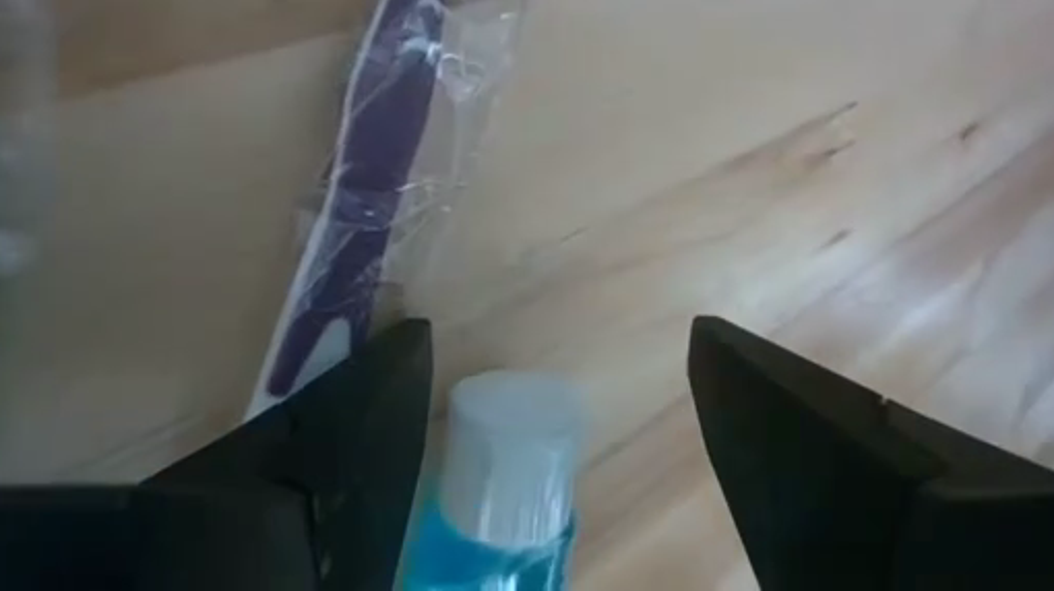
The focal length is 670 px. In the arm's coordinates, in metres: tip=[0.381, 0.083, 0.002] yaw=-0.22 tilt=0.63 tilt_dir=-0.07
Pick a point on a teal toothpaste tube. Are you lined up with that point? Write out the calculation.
Teal toothpaste tube: at (507, 476)
Going straight down, the gripper lands at: (529, 321)
Gap right in the picture ≈ -0.015 m
Gap up in the picture ≈ -0.017 m
Picture right, in the arm's axes = (cos(yaw), sin(yaw)) = (cos(-0.22), sin(-0.22)) = (0.976, -0.218)
Picture up, in the arm's axes = (-sin(yaw), cos(yaw)) = (0.218, 0.976)
Move = gap right · picture right + gap up · picture up = -0.015 · (0.976, -0.218) + (-0.017) · (0.218, 0.976) = (-0.018, -0.013) m
Target = tip + move = (0.381, 0.083) + (-0.018, -0.013) = (0.363, 0.070) m
Distance to move = √((-0.018)² + (-0.013)²) = 0.022 m
Lined up (within 0.02 m)? 0.022 ≥ 0.02, so no
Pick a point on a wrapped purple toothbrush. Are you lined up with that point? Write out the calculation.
Wrapped purple toothbrush: at (362, 207)
Going straight down, the gripper lands at: (529, 321)
Gap right in the picture ≈ -0.030 m
Gap up in the picture ≈ 0.025 m
Picture right, in the arm's axes = (cos(yaw), sin(yaw)) = (cos(-0.22), sin(-0.22)) = (0.976, -0.218)
Picture up, in the arm's axes = (-sin(yaw), cos(yaw)) = (0.218, 0.976)
Move = gap right · picture right + gap up · picture up = -0.030 · (0.976, -0.218) + 0.025 · (0.218, 0.976) = (-0.024, 0.031) m
Target = tip + move = (0.381, 0.083) + (-0.024, 0.031) = (0.357, 0.114) m
Distance to move = √((-0.024)² + 0.031²) = 0.039 m
Lined up (within 0.02 m)? 0.039 ≥ 0.02, so no
